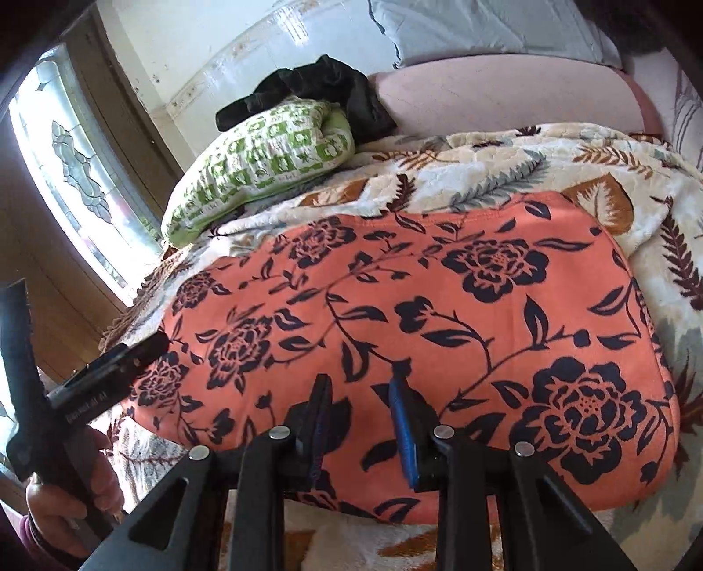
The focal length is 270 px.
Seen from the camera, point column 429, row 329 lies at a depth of 15.8 centimetres.
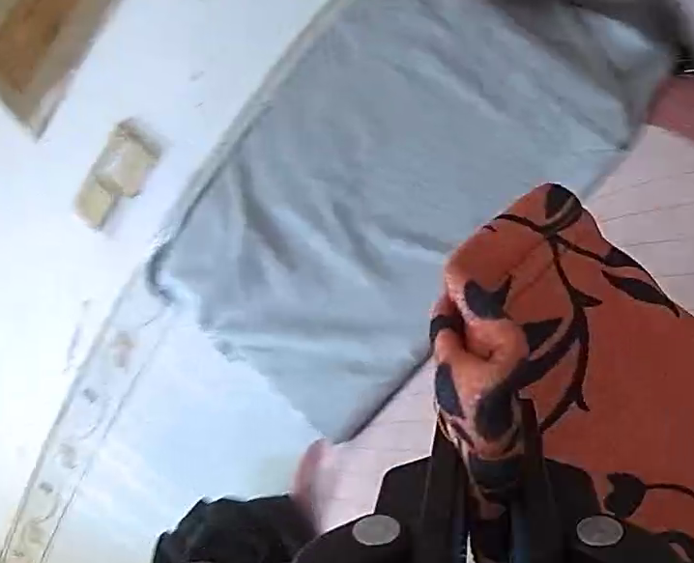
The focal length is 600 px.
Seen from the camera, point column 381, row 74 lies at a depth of 67.6 centimetres.
